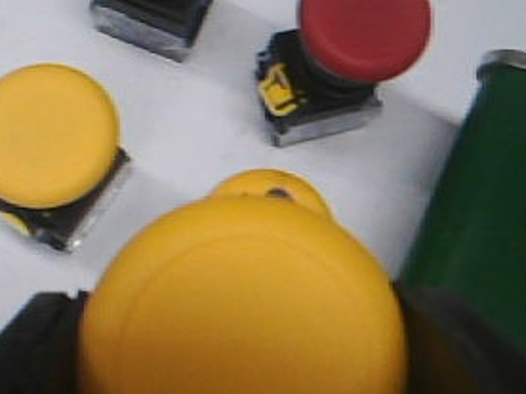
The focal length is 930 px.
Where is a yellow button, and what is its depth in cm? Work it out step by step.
Position in the image: (46, 124)
Endpoints: (44, 65), (44, 208)
Apparent size = 208 - 65 = 143 px
Actual size ≈ 3.8 cm
Distance = focal length * actual size / apparent size = 930 * 3.8 / 143 = 24.7 cm
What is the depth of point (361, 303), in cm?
10.9
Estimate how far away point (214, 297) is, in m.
0.107
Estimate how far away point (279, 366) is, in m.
0.106
